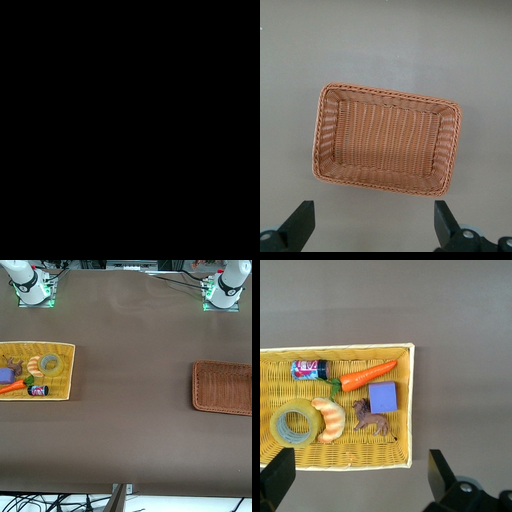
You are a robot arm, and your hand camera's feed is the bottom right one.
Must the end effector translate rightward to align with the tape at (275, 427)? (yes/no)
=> no
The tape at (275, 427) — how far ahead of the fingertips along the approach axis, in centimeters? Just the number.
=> 36.2
